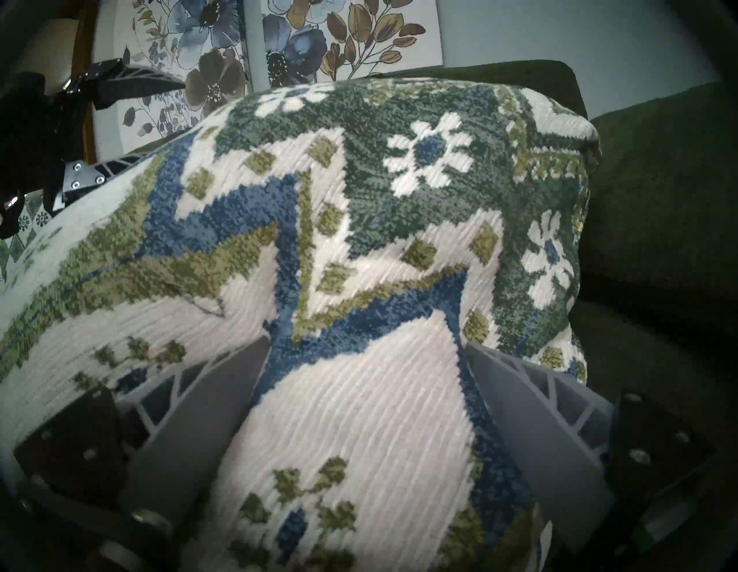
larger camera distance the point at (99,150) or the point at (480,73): the point at (99,150)
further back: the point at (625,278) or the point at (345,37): the point at (345,37)
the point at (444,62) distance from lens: 0.811 m
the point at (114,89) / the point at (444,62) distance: 0.955 m
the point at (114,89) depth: 0.187 m
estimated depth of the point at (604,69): 0.677 m
